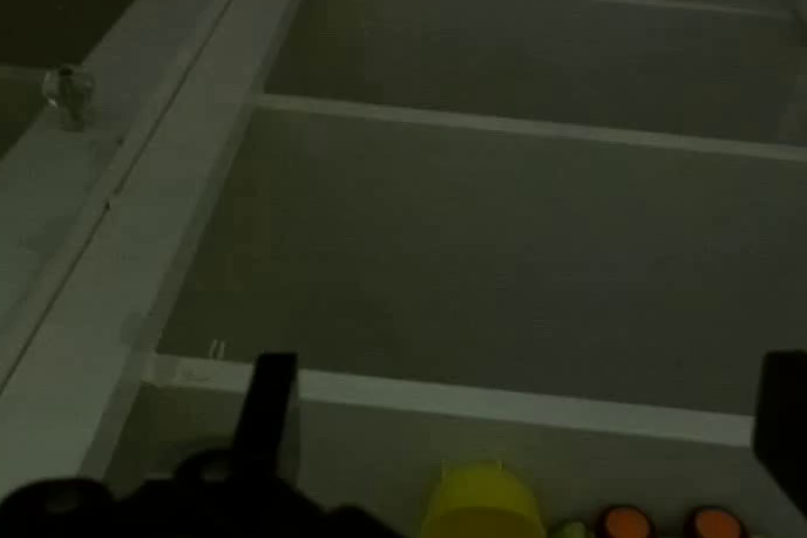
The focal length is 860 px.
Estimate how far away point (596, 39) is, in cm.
88.6
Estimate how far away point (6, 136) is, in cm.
53.3
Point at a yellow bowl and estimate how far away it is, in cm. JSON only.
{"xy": [482, 524], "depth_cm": 39.9}
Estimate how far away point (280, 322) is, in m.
0.754
